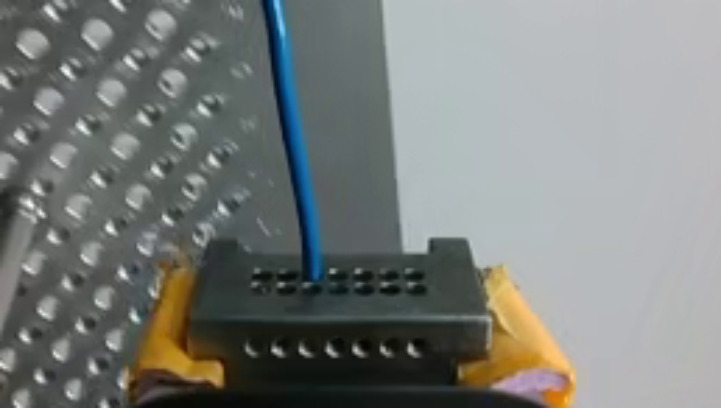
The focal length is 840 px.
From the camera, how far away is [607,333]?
124.1 centimetres

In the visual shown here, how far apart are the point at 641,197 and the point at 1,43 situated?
3.263 ft

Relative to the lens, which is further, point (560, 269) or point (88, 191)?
point (560, 269)

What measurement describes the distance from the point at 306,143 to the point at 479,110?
0.738 meters

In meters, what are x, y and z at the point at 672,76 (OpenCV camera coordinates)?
(0.380, -0.156, 1.045)

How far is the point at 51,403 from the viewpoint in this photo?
32.6cm

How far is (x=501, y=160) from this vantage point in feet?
3.435

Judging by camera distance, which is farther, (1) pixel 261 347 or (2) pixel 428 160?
(2) pixel 428 160

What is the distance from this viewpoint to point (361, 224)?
0.312m

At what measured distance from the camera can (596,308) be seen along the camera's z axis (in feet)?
3.973

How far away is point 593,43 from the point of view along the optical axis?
3.260 feet

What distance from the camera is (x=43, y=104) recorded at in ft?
0.878

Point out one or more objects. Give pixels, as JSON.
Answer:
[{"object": "cable", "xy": [278, 60]}]

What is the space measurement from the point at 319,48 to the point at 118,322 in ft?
0.422

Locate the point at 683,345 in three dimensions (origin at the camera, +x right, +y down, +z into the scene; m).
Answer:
(0.478, 0.209, 1.283)

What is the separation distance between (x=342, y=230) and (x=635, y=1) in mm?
785

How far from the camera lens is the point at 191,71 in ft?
0.889

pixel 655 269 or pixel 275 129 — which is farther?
pixel 655 269
